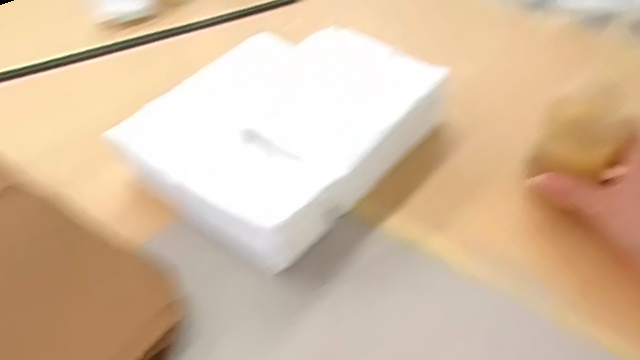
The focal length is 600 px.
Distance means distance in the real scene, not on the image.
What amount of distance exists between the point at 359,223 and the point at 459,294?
3.69 inches

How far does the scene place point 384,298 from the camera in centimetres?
45.1

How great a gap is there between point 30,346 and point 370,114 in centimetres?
30.2

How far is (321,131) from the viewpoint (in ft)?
1.578

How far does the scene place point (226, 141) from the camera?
0.477 metres

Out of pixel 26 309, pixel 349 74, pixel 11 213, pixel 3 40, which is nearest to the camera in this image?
pixel 26 309

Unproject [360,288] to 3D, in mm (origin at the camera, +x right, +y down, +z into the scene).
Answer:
(30, 82, 455)

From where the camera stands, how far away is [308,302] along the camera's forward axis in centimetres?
44.3

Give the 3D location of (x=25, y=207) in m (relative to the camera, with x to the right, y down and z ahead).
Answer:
(-0.224, 0.021, 0.458)

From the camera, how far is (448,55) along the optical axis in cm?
63.3

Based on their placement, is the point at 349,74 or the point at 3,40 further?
the point at 3,40

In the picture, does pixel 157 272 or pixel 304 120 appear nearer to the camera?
pixel 157 272

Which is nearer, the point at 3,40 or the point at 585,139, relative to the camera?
the point at 585,139

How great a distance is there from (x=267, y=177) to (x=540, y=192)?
214mm

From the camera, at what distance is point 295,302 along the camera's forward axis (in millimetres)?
440

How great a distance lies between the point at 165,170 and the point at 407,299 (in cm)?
20.7

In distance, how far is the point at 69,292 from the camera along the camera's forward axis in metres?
0.416

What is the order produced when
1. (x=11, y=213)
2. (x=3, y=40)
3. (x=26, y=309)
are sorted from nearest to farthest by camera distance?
1. (x=26, y=309)
2. (x=11, y=213)
3. (x=3, y=40)

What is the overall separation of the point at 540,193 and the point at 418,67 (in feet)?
0.509

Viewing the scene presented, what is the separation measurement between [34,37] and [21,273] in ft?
1.092

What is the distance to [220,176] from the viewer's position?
455 millimetres

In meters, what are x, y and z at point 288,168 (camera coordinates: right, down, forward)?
(-0.024, -0.009, 0.457)

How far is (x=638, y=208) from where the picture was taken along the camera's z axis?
43.7 centimetres
